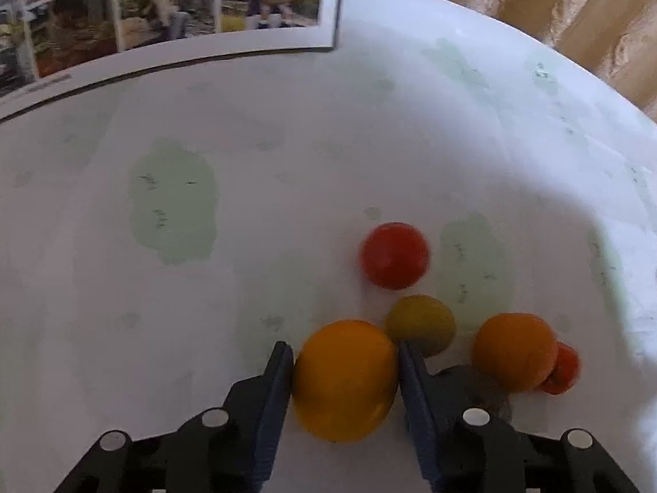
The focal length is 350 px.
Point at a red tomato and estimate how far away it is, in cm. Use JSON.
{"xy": [395, 254], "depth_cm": 14.4}
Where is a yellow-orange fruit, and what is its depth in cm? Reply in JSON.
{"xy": [343, 381], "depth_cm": 10.9}
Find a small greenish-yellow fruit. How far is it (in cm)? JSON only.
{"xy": [421, 324], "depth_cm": 13.5}
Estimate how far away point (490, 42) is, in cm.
27.5
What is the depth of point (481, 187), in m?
0.198
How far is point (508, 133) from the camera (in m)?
0.227
